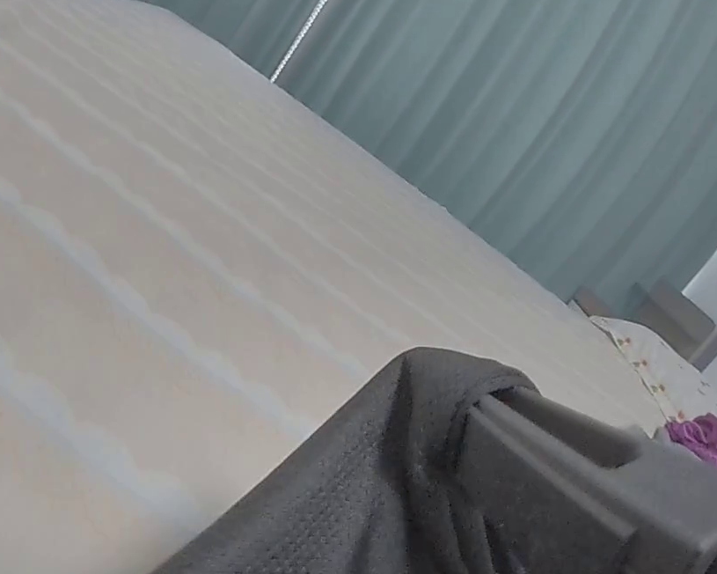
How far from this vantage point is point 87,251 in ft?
0.662

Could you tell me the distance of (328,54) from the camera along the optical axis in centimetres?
127.7

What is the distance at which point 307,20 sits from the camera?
1227 mm

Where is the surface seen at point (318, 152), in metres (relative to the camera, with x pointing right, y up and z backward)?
(-0.062, 0.220, -0.745)

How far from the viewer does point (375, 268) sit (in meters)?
0.483

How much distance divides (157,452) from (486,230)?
148.7 centimetres

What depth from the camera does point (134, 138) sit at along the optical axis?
318 millimetres

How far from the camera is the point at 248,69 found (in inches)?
38.97

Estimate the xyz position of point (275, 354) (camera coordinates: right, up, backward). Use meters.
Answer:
(-0.045, -0.039, -0.264)

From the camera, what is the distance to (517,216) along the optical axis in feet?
5.017

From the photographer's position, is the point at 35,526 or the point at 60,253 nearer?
the point at 35,526

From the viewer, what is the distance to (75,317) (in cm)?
17.2

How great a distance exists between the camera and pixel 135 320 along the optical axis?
0.199m

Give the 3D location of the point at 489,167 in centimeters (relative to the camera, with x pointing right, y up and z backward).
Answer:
(42.4, 35.3, -145.3)

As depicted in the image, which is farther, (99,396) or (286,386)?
(286,386)

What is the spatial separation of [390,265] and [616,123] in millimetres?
1277

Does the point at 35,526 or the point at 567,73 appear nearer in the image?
the point at 35,526

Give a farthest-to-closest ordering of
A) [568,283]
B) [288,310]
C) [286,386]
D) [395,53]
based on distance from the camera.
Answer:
1. [568,283]
2. [395,53]
3. [288,310]
4. [286,386]

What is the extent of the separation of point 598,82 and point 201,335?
5.042ft

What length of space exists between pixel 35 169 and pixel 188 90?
375mm

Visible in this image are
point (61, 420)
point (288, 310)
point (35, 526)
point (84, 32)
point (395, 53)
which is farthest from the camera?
point (395, 53)

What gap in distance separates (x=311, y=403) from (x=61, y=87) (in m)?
0.305

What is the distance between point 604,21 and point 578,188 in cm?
52.6
